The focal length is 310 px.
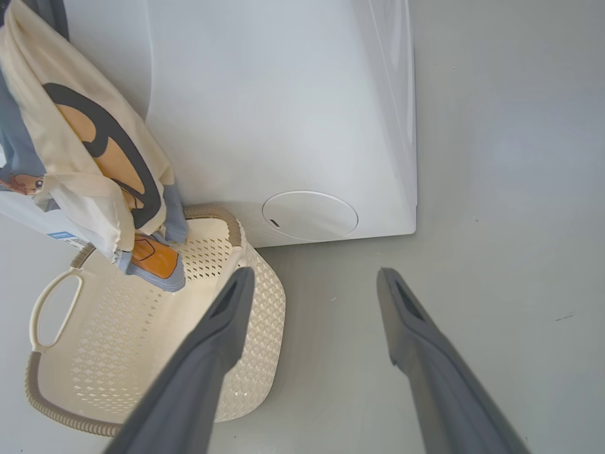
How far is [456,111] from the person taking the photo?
1.413 ft

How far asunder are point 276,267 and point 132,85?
0.929ft

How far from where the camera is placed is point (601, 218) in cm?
29.6

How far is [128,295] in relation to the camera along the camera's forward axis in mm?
465

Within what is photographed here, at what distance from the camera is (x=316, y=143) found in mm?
244

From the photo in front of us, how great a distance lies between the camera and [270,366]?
34.0 centimetres

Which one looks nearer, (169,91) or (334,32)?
(334,32)

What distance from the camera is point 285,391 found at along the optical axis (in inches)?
13.78

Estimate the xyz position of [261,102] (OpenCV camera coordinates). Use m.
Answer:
(-0.029, -0.087, 0.216)

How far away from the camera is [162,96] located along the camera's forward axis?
22.2 cm

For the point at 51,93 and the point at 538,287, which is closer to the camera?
the point at 51,93

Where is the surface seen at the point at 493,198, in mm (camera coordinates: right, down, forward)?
(223, -32, 353)

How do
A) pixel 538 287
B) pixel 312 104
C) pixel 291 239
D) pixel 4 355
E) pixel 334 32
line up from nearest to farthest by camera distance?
pixel 334 32
pixel 312 104
pixel 538 287
pixel 291 239
pixel 4 355

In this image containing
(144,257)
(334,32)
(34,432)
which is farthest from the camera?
(34,432)

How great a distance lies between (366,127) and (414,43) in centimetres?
42.9

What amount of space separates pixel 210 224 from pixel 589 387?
1.272ft

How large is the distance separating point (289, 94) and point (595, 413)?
1.127 feet

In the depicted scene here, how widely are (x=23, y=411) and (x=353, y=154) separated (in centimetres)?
72.6

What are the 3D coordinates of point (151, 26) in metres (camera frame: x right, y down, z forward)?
(-0.088, -0.118, 0.177)

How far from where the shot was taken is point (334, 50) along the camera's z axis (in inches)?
6.95

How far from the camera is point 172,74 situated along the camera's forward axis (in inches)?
8.05

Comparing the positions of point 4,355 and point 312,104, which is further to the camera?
point 4,355

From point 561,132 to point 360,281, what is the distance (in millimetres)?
297
